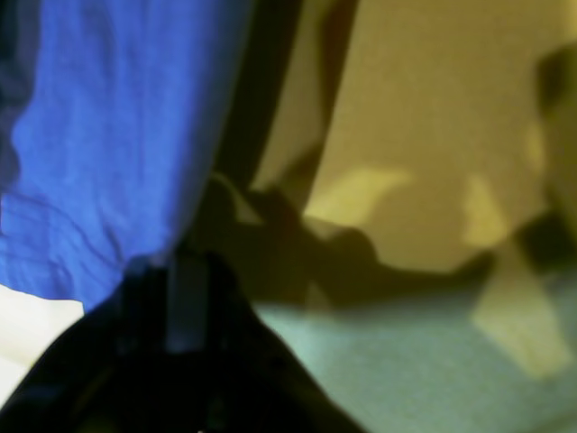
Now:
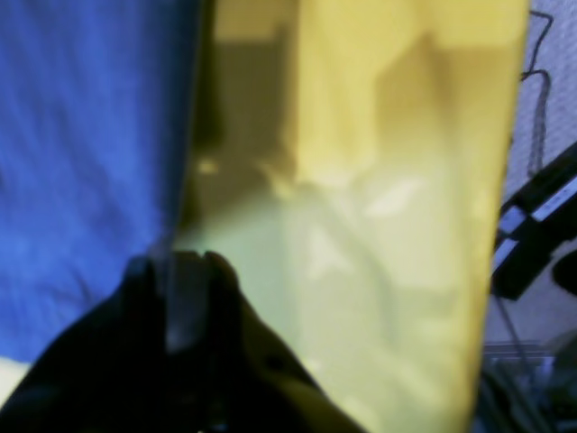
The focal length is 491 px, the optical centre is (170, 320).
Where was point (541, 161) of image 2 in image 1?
out of view
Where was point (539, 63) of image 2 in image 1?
out of view
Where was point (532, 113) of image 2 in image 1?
out of view
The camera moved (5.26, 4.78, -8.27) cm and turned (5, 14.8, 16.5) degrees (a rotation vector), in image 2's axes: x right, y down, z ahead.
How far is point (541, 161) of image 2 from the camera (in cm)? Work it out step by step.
In image 1: out of view, so can't triangulate
Depth by eye ~ 79.4 cm
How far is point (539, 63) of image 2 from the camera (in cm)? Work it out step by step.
In image 1: out of view, so can't triangulate
Depth by eye ~ 73.0 cm
